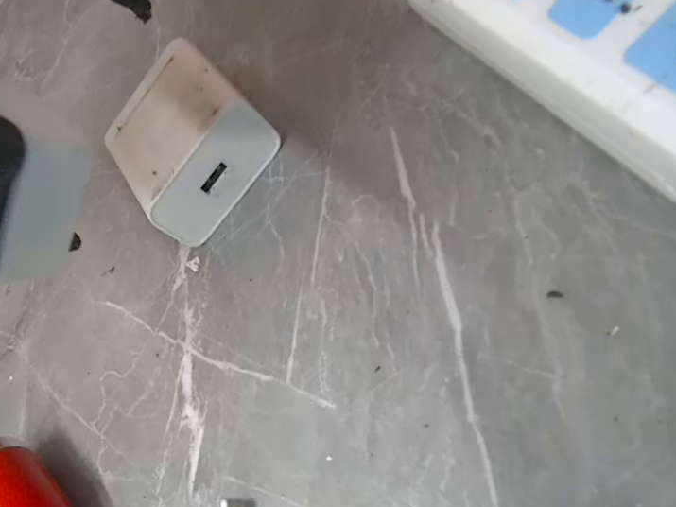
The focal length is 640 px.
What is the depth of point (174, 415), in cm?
24.3
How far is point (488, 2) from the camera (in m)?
0.169
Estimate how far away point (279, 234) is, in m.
0.234
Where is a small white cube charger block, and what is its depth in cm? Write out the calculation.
Location: (192, 142)
Edges: (139, 202), (233, 86)
Size in pixels = sqrt((233 - 139)^2 + (202 - 86)^2) = 149 px
Physical size ≈ 5.2 cm
Distance from the camera = focal length * physical size / size in pixels = 640 * 5.2 / 149 = 22.3 cm
